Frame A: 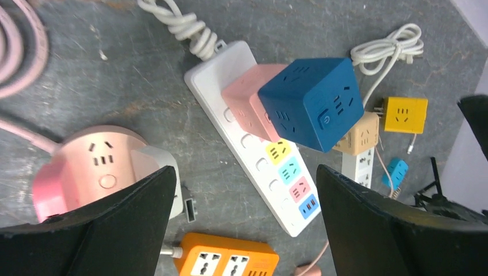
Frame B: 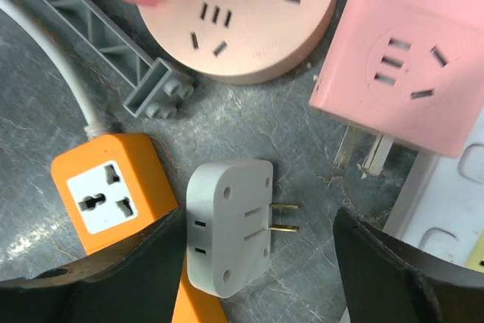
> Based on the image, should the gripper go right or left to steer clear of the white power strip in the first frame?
Left
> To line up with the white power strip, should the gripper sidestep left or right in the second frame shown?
Right
